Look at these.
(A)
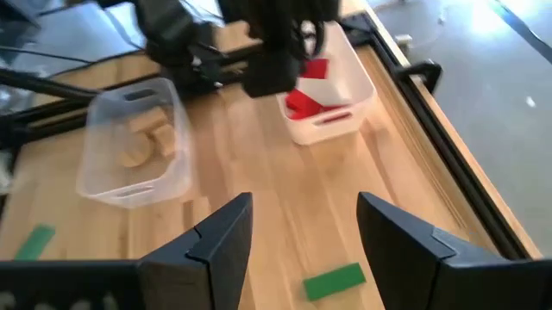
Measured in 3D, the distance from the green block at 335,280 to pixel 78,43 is 80.2 centimetres.
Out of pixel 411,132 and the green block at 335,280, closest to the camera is the green block at 335,280.
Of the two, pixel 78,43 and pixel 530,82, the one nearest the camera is pixel 78,43.
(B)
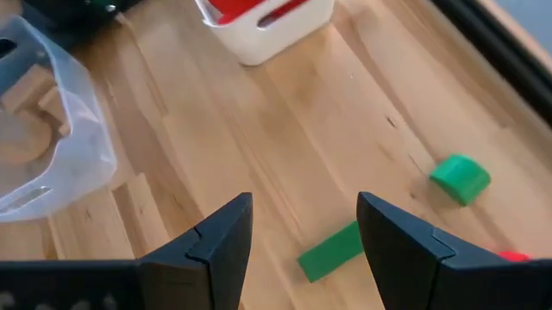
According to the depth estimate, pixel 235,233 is 7.8 centimetres from the camera.
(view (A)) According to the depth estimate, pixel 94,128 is 45.1 centimetres from the camera.
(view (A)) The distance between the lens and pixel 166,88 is 49.7 centimetres.
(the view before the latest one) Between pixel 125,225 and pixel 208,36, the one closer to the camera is pixel 125,225.
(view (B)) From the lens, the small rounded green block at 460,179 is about 23.4 centimetres away.
